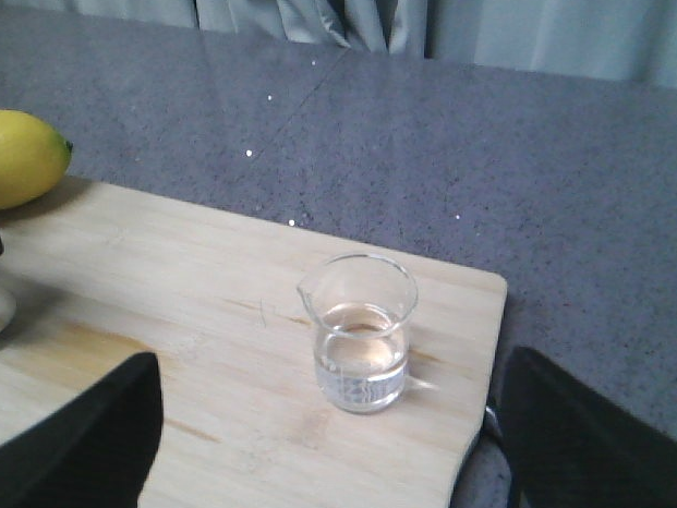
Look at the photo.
### From the spot at pixel (606, 348), how far is the spot at pixel (345, 470) (mm)? No need to be exact. Just the number.
163

### Find the distance between the spot at pixel (606, 348) and the camera. (Unit: mm) No need to be exact. Just the number.
296

### The spot at pixel (345, 470) — depth (mm)? No need to be exact. Just the number.
231

